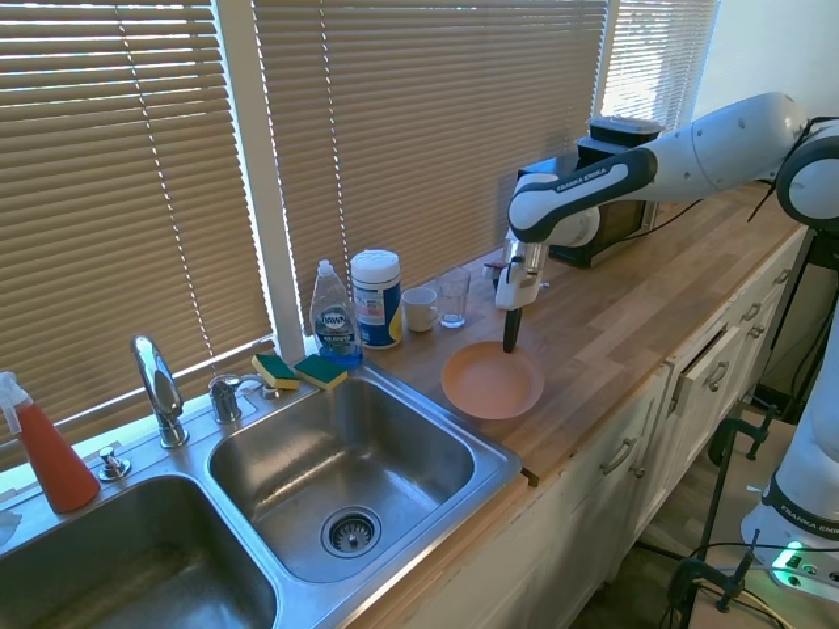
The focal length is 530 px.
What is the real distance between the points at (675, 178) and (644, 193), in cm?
4.4
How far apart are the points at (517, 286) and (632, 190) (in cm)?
26.8
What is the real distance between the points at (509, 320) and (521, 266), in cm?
11.3
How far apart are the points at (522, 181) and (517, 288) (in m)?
0.206
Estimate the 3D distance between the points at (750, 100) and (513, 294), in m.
0.446
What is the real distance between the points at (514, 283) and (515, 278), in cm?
1.0
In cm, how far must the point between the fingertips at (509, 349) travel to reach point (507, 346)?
1.1
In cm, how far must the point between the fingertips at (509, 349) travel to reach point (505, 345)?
1.4
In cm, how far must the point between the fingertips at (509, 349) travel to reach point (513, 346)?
1.6
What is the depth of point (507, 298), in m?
0.956
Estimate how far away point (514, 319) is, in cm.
103.8
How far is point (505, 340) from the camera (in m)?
1.060
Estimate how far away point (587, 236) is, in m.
0.931
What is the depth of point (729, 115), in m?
0.686
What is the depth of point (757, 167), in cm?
68.5
